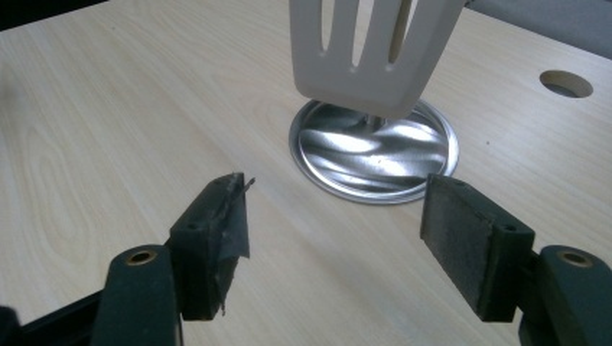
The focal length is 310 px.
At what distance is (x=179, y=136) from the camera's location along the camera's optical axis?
11.20 inches

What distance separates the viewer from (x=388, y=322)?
0.19 meters

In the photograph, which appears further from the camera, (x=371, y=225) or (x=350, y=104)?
(x=371, y=225)

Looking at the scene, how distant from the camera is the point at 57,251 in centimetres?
21.7

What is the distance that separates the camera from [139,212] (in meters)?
0.24

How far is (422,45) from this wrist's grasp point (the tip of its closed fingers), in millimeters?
71

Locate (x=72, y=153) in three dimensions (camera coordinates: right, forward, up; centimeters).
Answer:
(-20.4, 27.3, 1.7)

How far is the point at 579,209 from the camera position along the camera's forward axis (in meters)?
0.23

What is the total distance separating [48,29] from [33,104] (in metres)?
0.16

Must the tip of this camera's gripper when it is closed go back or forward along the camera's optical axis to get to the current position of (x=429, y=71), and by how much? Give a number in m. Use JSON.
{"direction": "forward", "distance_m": 0.021}

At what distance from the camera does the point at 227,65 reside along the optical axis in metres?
0.35

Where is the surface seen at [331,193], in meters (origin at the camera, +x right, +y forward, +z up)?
(0.020, 0.243, -0.016)

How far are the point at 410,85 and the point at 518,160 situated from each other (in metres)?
0.18

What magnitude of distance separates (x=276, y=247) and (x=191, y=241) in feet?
0.50

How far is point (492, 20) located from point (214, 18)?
1.211 feet

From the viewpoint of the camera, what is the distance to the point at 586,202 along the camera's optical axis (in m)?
0.24

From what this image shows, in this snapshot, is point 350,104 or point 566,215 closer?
point 350,104

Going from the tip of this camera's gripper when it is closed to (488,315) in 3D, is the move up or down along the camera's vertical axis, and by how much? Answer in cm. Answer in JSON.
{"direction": "down", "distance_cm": 2.6}

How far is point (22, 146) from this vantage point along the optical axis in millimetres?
280

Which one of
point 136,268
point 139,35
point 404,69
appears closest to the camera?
point 136,268

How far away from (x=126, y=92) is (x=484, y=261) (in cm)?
35.5

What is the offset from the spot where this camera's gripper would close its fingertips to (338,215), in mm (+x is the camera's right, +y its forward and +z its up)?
(15, 119, -25)

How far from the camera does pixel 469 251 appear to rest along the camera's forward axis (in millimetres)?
77

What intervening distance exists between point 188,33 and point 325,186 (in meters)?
0.29

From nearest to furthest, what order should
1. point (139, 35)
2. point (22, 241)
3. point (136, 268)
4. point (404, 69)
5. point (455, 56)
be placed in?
point (136, 268) → point (404, 69) → point (22, 241) → point (455, 56) → point (139, 35)

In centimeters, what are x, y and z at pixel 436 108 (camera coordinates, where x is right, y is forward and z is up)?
(12.7, 30.2, 6.2)
